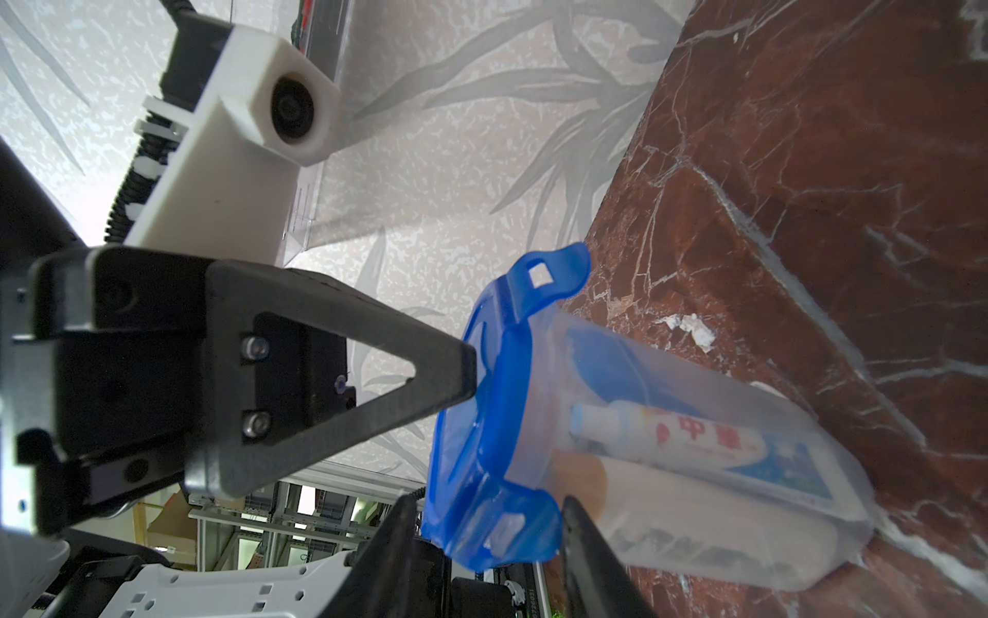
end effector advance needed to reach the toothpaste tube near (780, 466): 2.2 centimetres
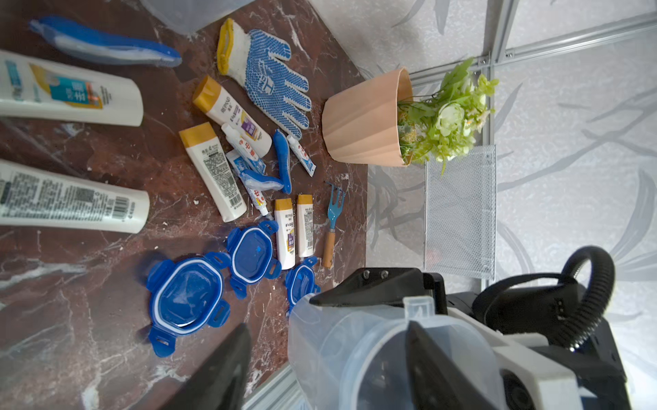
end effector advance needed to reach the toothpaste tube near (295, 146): 37.9 centimetres
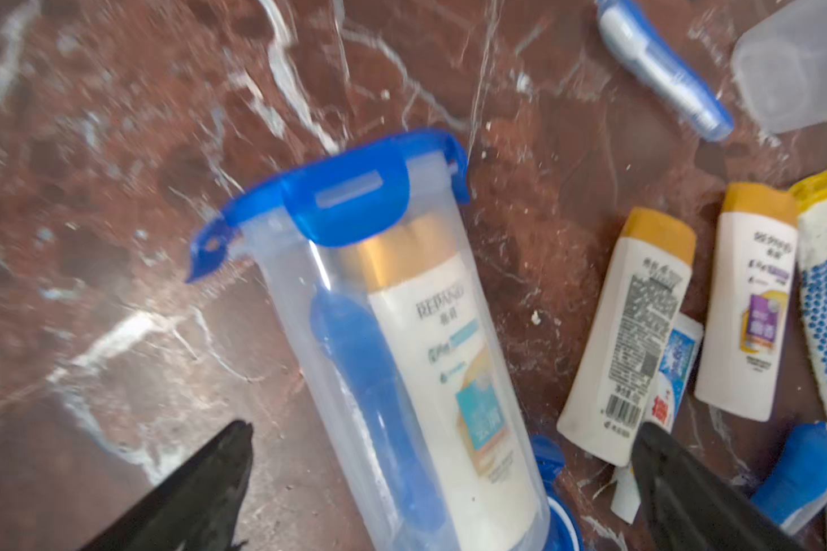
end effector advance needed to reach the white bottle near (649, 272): 10.1 centimetres
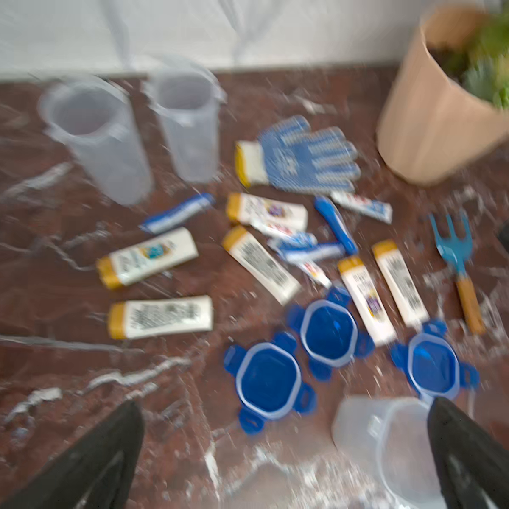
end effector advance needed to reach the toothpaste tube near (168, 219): 32.8 centimetres
